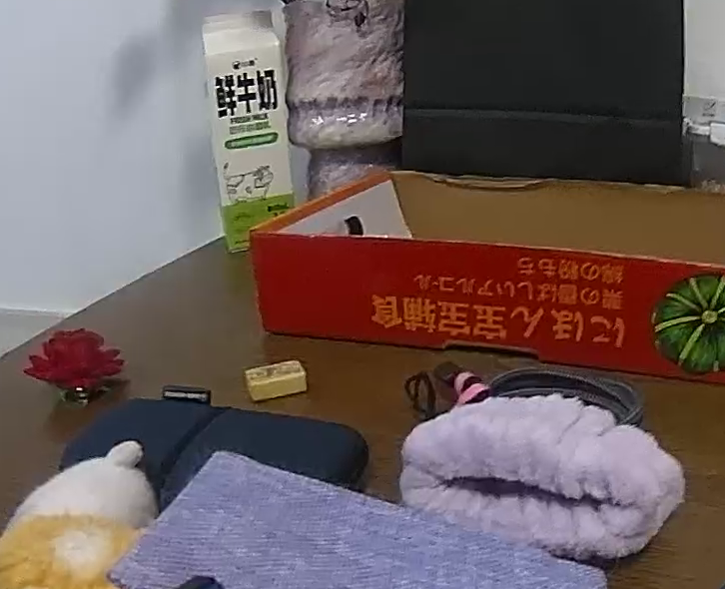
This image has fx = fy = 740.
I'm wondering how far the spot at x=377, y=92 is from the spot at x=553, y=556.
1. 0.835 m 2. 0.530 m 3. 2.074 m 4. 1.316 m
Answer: 2.
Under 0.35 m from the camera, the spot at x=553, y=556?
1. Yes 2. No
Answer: 1.
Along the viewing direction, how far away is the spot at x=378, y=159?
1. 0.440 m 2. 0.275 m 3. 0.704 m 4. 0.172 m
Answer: 3.
